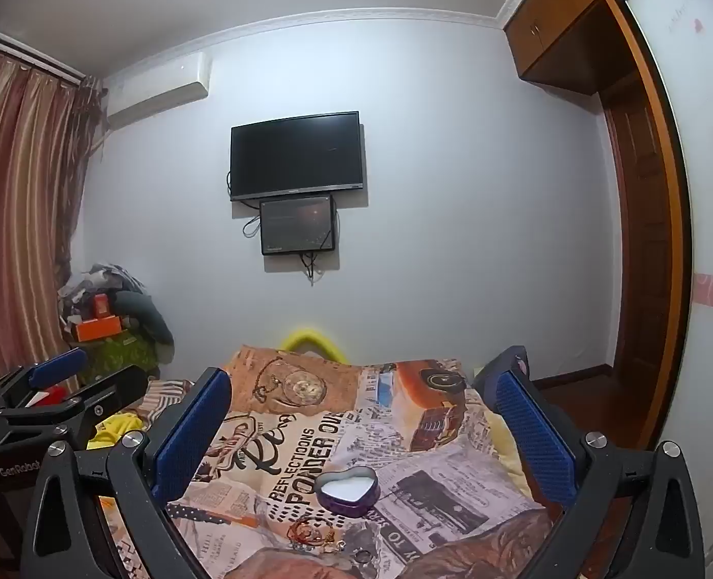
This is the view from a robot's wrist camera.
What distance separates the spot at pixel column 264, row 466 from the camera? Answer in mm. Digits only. 503
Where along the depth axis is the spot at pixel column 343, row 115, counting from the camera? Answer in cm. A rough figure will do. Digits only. 152
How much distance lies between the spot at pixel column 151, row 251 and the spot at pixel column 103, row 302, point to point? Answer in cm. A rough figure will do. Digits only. 51
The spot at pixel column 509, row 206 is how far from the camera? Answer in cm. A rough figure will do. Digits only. 163
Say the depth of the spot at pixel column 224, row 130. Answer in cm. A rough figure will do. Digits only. 161
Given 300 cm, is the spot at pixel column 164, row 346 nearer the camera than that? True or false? true
